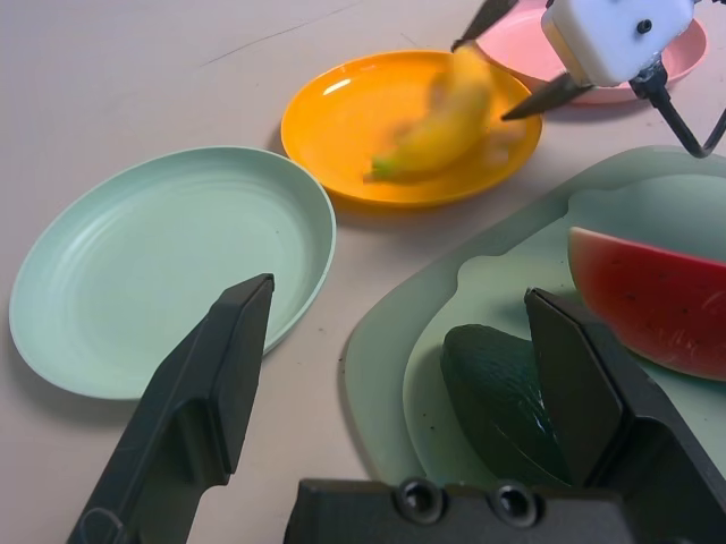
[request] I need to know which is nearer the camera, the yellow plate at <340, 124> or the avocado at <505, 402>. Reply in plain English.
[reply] The avocado is nearer the lens.
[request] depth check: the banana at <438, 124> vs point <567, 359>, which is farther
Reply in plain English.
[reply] The banana at <438, 124> is more distant.
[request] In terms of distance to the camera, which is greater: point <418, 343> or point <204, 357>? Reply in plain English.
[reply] Point <418, 343> is the farther one.
